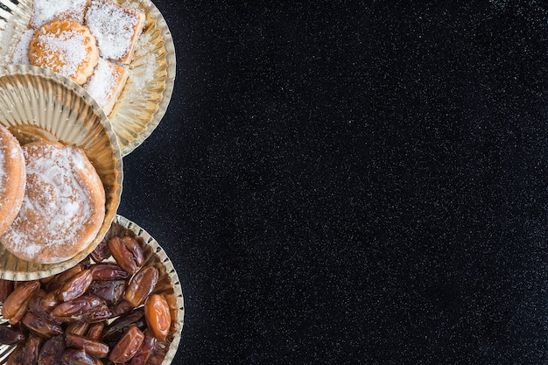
quick q: point (x=403, y=120) under 200 cm from the cam? yes
Please report the distance between the lens and the sugar-dusted pastry near (x=65, y=49). Use cm. Roughly is fine. Digits only. 77
Estimate the distance from the camera to the wrinkled brown date near (x=82, y=310). Use cm. Roughly is fine. Digits only. 76
Please tell me the depth of point (x=72, y=305) as seen from the camera. Use cm. Roughly is fine. Digits only. 76
Need depth of point (x=536, y=12) from the camera. Use cm. Roughly is fine. Digits only. 87
Less than 47 cm between the lens and point (x=75, y=246)? no
